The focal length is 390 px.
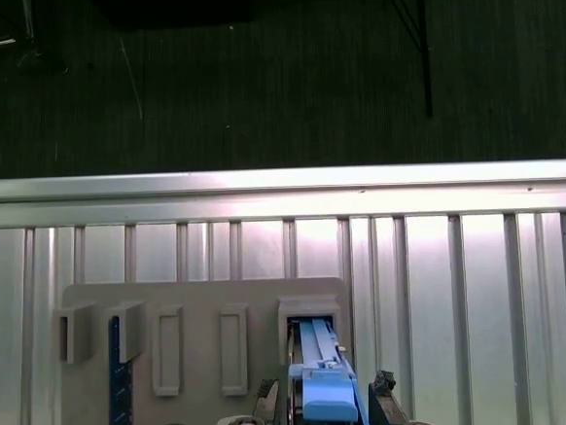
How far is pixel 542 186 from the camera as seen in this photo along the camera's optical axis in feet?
0.91

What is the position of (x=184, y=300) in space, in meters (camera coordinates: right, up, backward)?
(-0.068, -0.060, -0.266)

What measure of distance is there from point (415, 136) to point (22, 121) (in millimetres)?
1120

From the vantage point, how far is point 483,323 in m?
0.27

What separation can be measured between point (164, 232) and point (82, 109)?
3.292 feet

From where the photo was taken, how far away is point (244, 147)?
1.07 metres

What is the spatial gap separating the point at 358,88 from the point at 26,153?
96.5cm

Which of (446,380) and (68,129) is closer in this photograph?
(446,380)

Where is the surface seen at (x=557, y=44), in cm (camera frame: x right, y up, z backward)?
(76.2, 46.7, -106.1)

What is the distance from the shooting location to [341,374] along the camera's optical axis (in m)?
0.13

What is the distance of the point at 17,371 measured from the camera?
27.3cm

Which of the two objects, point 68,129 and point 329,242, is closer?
point 329,242

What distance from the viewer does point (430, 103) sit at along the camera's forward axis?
3.473ft

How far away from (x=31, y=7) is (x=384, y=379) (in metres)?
1.39

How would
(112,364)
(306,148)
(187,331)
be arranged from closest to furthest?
(112,364) < (187,331) < (306,148)

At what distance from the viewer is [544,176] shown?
0.898 ft

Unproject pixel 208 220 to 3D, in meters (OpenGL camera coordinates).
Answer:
(-0.054, -0.006, -0.278)

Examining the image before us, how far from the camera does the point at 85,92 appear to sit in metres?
1.09

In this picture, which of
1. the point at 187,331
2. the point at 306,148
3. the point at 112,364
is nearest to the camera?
the point at 112,364

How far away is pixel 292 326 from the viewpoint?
234 mm

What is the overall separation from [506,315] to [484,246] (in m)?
0.05

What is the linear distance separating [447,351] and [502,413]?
5.8cm
